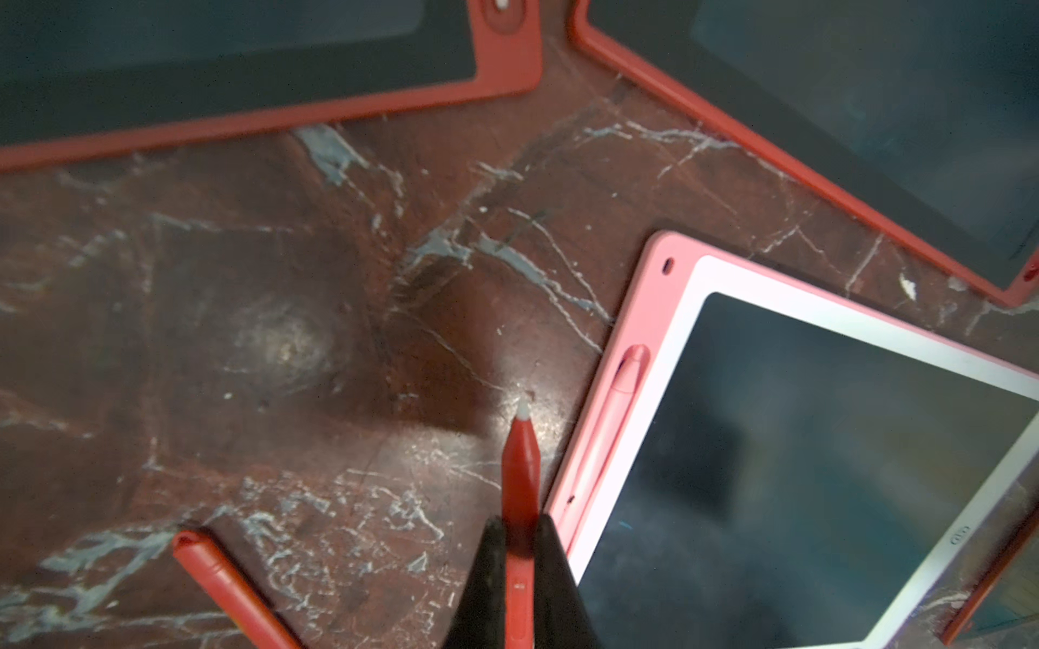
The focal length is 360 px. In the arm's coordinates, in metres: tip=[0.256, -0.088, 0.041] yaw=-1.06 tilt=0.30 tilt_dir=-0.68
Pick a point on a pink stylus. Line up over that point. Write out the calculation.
Pink stylus: at (625, 379)
Spot straight below the gripper: (495, 457)
Gap right in the image ~ 0.042 m
Gap up in the image ~ 0.024 m
Image right, in the arm's axes = (cos(yaw), sin(yaw)) = (cos(-1.06), sin(-1.06)) = (0.489, -0.872)
Image up, in the arm's axes = (-sin(yaw), cos(yaw)) = (0.872, 0.489)
Move = gap right * image right + gap up * image up = 0.042 * (0.489, -0.872) + 0.024 * (0.872, 0.489) = (0.041, -0.025) m
Goal = tip + move = (0.256, -0.088) + (0.041, -0.025) = (0.297, -0.113) m
Length of the move = sqrt(0.041**2 + (-0.025)**2) = 0.048 m
Lined up before moving (within 0.02 m)? 0.048 >= 0.02, so no
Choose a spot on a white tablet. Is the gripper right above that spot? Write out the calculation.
White tablet: at (799, 449)
Spot straight below the gripper: (495, 457)
Gap right in the image ~ 0.127 m
Gap up in the image ~ -0.019 m (as if seen from straight overhead; perspective puts the point's pixel above the landing spot)
Image right, in the arm's axes = (cos(yaw), sin(yaw)) = (cos(-1.06), sin(-1.06)) = (0.489, -0.872)
Image up, in the arm's axes = (-sin(yaw), cos(yaw)) = (0.872, 0.489)
Move = gap right * image right + gap up * image up = 0.127 * (0.489, -0.872) + (-0.019) * (0.872, 0.489) = (0.046, -0.120) m
Goal = tip + move = (0.256, -0.088) + (0.046, -0.120) = (0.302, -0.208) m
Length of the move = sqrt(0.046**2 + (-0.120)**2) = 0.129 m
Lined up (within 0.02 m)? 0.129 >= 0.02, so no
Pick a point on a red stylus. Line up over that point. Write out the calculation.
Red stylus: at (207, 564)
Spot straight below the gripper: (495, 457)
Gap right in the image ~ -0.085 m
Gap up in the image ~ -0.017 m
Image right, in the arm's axes = (cos(yaw), sin(yaw)) = (cos(-1.06), sin(-1.06)) = (0.489, -0.872)
Image up, in the arm's axes = (-sin(yaw), cos(yaw)) = (0.872, 0.489)
Move = gap right * image right + gap up * image up = -0.085 * (0.489, -0.872) + (-0.017) * (0.872, 0.489) = (-0.056, 0.066) m
Goal = tip + move = (0.256, -0.088) + (-0.056, 0.066) = (0.200, -0.022) m
Length of the move = sqrt((-0.056)**2 + 0.066**2) = 0.087 m
Lined up before moving (within 0.02 m)? 0.087 >= 0.02, so no
